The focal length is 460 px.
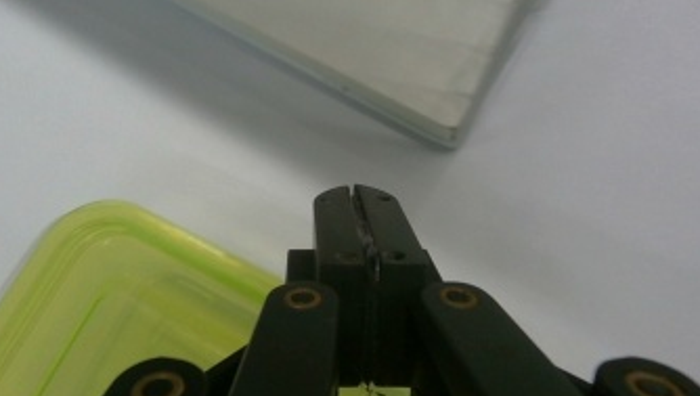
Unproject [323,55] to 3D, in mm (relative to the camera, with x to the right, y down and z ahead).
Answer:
(-12, -61, 194)

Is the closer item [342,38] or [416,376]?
[416,376]

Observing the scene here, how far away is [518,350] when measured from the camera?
64 mm

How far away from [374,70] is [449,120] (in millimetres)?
38

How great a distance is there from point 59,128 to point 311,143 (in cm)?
12.0

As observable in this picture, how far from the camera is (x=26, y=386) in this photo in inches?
6.60

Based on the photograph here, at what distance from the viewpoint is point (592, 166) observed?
191 millimetres

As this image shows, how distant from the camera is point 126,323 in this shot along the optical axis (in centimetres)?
17.5

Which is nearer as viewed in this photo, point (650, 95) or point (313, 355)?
point (313, 355)

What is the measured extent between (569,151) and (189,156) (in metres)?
0.160

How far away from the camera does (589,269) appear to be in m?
0.178

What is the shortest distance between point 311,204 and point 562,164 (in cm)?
10.3

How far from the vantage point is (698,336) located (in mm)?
169

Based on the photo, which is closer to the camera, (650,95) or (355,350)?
(355,350)

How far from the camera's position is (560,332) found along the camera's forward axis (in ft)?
0.562

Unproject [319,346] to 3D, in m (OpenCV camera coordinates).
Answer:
(-0.004, 0.020, 0.062)

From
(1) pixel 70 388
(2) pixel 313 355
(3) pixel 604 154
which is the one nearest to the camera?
(2) pixel 313 355

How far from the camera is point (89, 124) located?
0.204 m

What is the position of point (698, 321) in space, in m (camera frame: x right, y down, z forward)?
(0.123, 0.044, 0.171)

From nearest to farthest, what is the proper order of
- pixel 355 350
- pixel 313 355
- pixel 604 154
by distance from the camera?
pixel 313 355 → pixel 355 350 → pixel 604 154

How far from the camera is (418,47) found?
7.69 inches

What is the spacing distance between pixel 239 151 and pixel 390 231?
0.123 metres
